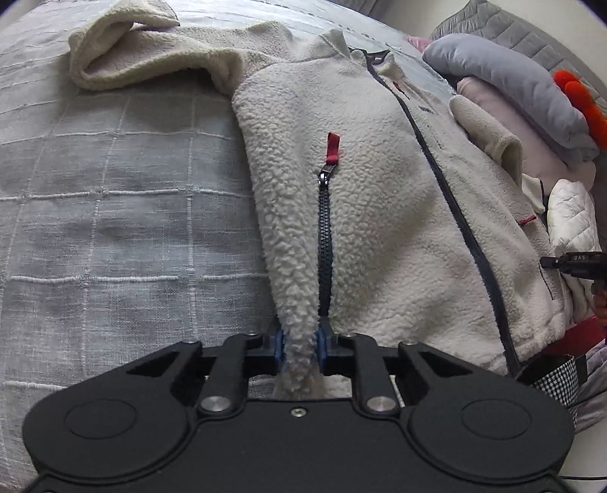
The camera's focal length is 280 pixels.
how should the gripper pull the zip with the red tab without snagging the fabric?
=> Grip the red tab firmly and pull slowly along the line of the zip while keeping the fleece flat.
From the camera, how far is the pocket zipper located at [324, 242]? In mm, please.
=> 174 millimeters
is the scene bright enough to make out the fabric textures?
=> Yes, the textures are clearly visible.
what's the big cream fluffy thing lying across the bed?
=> It's a fleece jacket with dark zips.
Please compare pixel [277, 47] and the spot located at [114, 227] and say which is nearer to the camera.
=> the spot located at [114, 227]
